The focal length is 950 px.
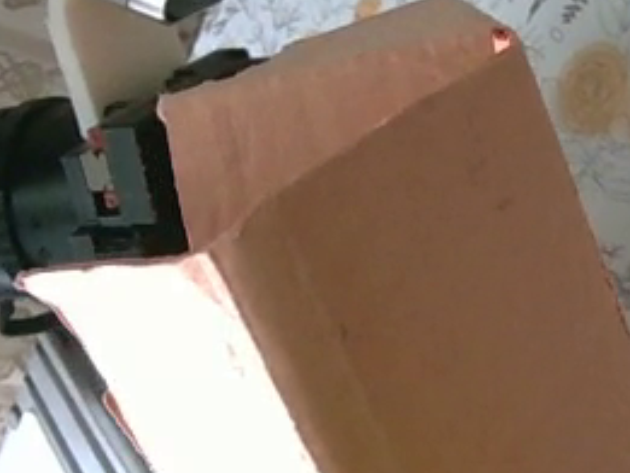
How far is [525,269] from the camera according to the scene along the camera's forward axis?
0.090 m

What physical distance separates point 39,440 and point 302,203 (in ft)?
2.466

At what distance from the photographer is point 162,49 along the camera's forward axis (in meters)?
0.252

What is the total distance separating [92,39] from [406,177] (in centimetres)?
17.5

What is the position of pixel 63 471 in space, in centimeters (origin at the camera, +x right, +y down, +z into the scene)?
(-18.5, 17.6, 73.1)

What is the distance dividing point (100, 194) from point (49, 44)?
0.520 m

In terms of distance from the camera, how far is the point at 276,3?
1.986ft

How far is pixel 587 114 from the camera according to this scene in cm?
38.7

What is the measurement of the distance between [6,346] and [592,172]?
0.568 meters

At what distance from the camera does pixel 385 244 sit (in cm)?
7.7

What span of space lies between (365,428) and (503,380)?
18mm

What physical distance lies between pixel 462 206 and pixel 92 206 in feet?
0.526

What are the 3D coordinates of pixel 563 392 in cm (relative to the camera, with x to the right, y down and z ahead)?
(2.5, 1.6, 9.2)

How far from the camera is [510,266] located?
8.8 cm

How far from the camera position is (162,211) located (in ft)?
0.743

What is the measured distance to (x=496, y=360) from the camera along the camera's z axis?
8.5 centimetres

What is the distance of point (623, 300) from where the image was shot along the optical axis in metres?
0.356

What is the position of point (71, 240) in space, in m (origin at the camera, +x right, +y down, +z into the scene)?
(-0.062, 0.001, 0.253)
